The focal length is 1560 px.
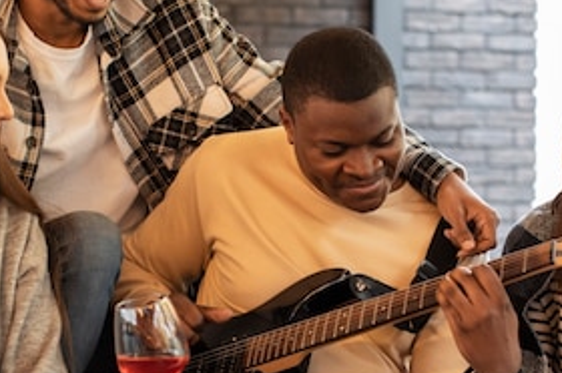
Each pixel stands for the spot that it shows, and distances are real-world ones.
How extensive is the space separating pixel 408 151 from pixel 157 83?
59 cm

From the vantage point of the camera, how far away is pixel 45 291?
2.59 meters

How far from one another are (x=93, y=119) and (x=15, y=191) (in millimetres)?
608

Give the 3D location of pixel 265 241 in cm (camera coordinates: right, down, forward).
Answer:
(-3, 10, 292)

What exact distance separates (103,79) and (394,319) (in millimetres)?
954

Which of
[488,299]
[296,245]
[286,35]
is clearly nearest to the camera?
[488,299]

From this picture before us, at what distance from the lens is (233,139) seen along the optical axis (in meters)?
3.06

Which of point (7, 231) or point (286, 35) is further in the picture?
point (286, 35)

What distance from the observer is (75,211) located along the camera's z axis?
292 centimetres

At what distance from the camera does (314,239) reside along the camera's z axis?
287cm

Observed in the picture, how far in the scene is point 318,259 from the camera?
9.38 feet

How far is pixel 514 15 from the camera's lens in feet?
28.0

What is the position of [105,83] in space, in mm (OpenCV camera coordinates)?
(-361, -213, 3225)

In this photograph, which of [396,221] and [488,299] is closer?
[488,299]

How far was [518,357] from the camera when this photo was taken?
243cm

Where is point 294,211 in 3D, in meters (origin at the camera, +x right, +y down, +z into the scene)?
(0.02, 0.05, 2.92)

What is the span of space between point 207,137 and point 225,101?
0.11 metres

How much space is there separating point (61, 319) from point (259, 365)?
37 centimetres

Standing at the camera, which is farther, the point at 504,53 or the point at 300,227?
the point at 504,53

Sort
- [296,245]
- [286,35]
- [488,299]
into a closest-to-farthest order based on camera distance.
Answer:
[488,299] < [296,245] < [286,35]

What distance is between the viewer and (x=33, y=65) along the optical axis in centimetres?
320

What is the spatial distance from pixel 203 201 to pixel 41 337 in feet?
1.90

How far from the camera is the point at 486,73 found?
8475 mm
